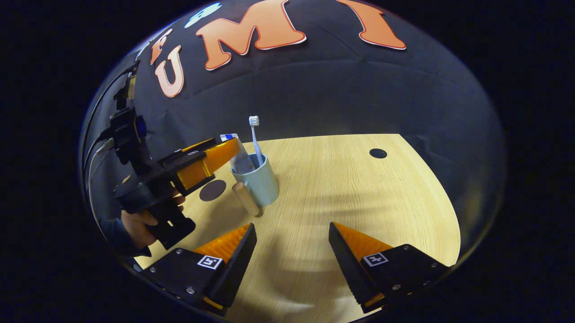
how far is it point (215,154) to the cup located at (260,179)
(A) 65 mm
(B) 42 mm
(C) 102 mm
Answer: (C) 102 mm
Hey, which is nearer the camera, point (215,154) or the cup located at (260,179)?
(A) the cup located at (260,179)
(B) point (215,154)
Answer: (B) point (215,154)
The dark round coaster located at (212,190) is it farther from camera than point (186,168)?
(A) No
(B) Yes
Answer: (B) Yes
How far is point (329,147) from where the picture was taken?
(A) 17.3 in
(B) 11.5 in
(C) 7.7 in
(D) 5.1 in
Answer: (A) 17.3 in
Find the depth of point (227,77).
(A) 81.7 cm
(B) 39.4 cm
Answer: (B) 39.4 cm
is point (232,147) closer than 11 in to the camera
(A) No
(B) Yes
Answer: (B) Yes
